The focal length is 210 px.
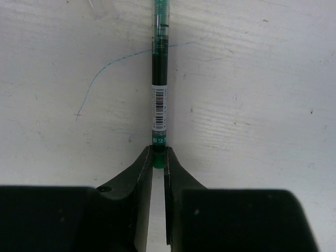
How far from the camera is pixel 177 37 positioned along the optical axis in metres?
0.123

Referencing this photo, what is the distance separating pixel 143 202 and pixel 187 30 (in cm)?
9.9

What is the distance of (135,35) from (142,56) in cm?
1.2

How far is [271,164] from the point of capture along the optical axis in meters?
0.153

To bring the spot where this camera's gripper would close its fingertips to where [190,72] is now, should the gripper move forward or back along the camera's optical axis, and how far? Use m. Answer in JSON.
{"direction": "back", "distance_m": 0.019}

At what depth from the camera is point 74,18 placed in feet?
0.391

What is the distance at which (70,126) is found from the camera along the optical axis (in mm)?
143

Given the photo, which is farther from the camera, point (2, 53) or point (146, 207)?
point (2, 53)

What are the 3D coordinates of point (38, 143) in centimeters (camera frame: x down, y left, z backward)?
(1.1, 9.4, -14.8)

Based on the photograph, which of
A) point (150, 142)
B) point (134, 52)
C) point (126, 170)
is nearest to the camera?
point (126, 170)

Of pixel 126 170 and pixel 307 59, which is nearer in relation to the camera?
pixel 126 170

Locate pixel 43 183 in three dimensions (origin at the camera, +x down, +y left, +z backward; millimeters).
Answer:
(43, 98, -160)

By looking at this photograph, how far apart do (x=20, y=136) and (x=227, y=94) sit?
0.148 meters

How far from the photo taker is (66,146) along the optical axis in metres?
0.149

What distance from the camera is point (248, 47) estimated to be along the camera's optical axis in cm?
12.5

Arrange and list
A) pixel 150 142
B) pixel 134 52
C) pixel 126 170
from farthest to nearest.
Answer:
pixel 150 142, pixel 134 52, pixel 126 170

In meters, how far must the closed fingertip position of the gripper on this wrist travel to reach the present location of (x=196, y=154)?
0.027

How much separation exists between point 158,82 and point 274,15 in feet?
0.255

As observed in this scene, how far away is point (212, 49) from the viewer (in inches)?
4.92

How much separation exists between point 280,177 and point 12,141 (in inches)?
7.95

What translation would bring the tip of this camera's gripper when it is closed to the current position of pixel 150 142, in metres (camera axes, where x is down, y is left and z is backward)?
(-0.007, 0.006, 0.002)

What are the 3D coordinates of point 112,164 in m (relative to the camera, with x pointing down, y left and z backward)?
(0.027, 0.041, -0.154)

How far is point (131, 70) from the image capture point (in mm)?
130

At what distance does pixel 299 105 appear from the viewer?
0.451ft

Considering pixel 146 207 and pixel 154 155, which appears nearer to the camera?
pixel 146 207

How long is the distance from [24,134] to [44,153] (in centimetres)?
1.9

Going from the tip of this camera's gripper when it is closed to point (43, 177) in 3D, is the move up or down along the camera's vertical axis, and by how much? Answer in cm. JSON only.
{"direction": "down", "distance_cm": 2.1}
